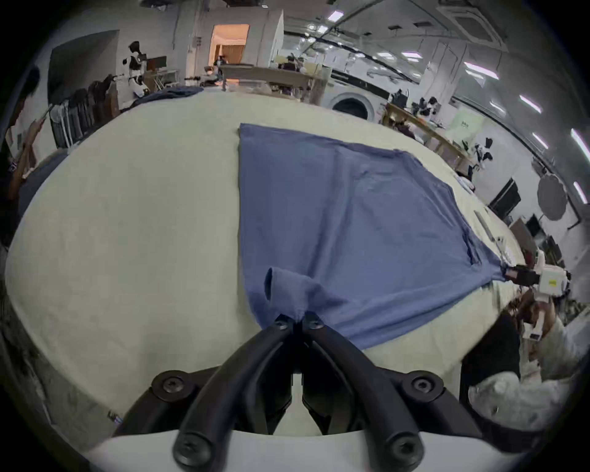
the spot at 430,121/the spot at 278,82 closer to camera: the spot at 278,82
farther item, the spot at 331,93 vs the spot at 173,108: the spot at 331,93
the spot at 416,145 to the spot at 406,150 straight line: 42 cm
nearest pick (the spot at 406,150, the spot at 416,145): the spot at 406,150
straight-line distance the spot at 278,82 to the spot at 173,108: 127 cm
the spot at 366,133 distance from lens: 62 cm
